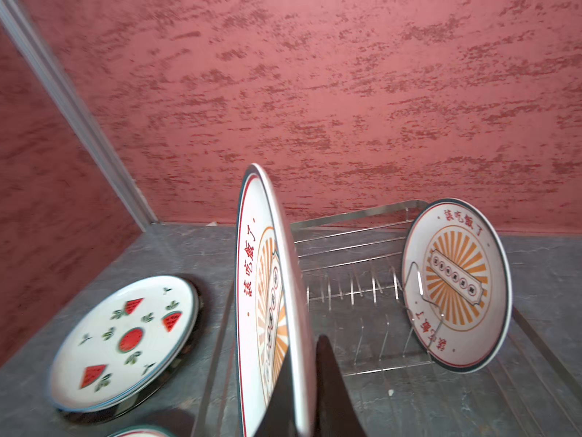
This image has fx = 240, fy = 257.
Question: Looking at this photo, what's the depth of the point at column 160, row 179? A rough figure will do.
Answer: ~67 centimetres.

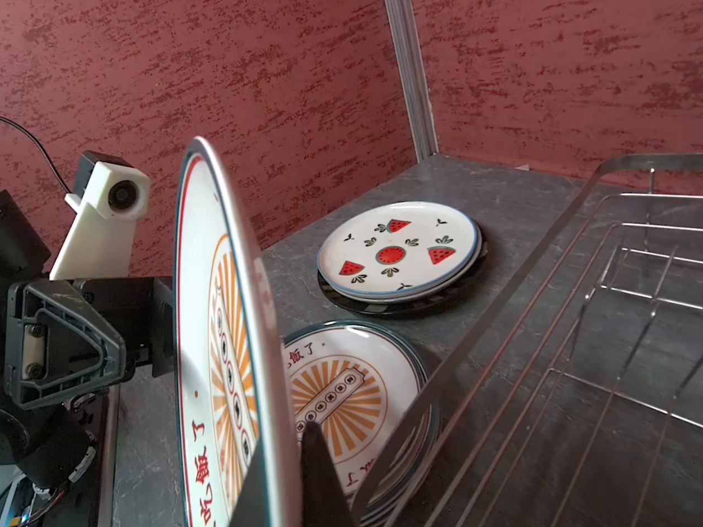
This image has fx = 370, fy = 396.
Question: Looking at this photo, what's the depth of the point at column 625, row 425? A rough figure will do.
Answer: ~32 centimetres.

